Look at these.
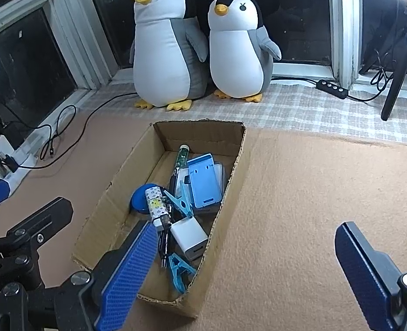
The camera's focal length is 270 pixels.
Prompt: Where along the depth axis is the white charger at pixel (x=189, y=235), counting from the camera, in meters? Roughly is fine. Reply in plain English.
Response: About 0.31 m.

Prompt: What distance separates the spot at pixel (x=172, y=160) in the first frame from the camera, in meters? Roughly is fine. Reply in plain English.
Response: Depth: 0.45 m.

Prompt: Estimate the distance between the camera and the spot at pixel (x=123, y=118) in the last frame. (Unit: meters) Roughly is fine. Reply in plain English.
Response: It's about 0.62 m away.

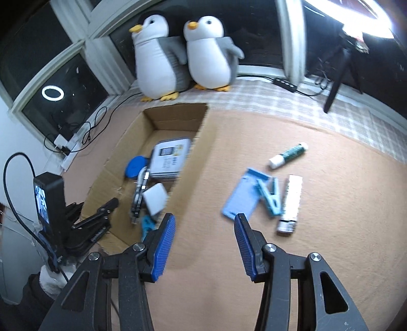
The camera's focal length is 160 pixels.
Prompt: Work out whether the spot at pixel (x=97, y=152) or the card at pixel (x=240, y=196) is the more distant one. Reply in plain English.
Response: The spot at pixel (x=97, y=152) is farther.

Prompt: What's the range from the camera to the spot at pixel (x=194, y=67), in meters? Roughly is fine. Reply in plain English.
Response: I'd say 0.33 m.

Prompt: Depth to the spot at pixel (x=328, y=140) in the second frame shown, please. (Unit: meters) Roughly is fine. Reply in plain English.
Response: I'd estimate 0.21 m.

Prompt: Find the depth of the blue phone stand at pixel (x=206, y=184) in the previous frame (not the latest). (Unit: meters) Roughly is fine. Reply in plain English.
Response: The camera is 0.35 m from the blue phone stand at pixel (x=206, y=184) in the previous frame (not the latest).

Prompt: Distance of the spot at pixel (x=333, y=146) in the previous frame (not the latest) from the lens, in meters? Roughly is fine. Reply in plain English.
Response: 0.38 m or so.

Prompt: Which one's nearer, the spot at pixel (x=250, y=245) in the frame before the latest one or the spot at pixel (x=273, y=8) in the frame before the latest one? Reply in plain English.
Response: The nearer one is the spot at pixel (x=250, y=245) in the frame before the latest one.

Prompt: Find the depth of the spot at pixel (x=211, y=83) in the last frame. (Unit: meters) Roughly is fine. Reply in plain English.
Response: Around 0.35 m.

